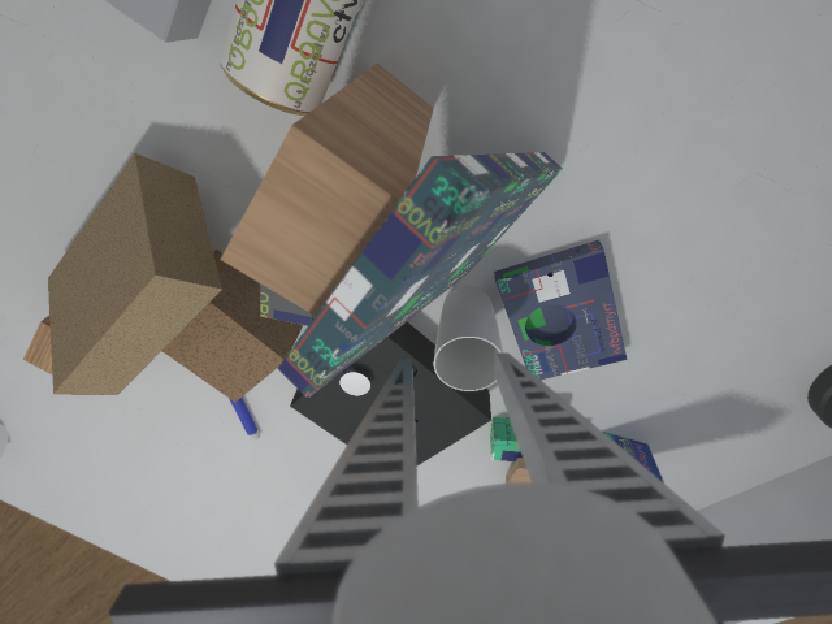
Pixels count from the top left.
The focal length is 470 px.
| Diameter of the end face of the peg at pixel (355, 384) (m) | 0.028 |
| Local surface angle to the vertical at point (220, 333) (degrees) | 90 |
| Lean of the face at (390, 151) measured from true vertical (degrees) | 0 |
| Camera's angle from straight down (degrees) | 33 |
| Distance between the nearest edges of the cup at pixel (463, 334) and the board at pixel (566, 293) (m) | 0.010 |
